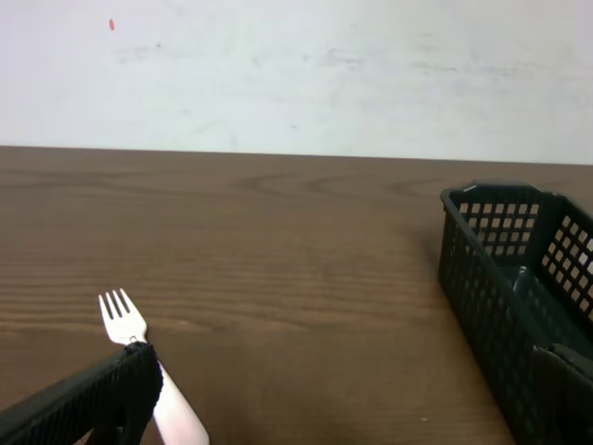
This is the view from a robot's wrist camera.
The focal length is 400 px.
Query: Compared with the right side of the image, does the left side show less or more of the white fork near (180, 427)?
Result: more
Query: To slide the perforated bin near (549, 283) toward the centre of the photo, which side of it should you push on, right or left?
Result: right
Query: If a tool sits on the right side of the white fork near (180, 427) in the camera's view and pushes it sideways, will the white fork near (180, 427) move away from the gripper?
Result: yes
